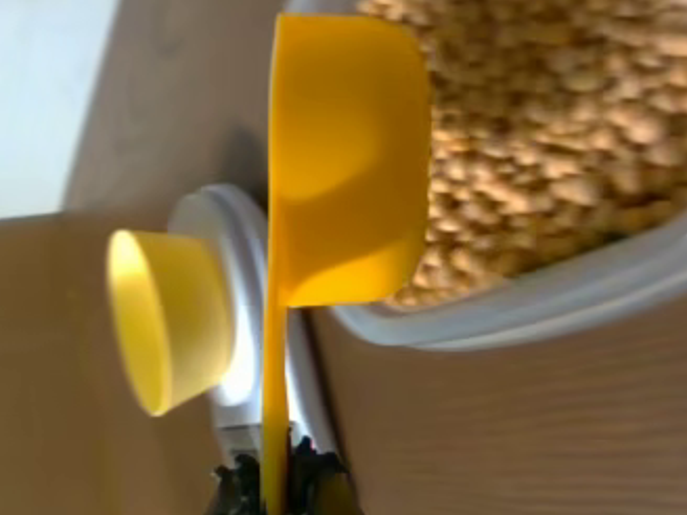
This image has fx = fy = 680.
How much distance separates the camera from point x=541, y=488? Round it.
roughly 26 cm
Find the distance between point x=15, y=88 and the camera. Round it.
roughly 74 cm
Camera-to-point x=558, y=446 range? Round it.
roughly 25 cm
Point x=556, y=375 and point x=558, y=446: distance? Round it.
roughly 3 cm
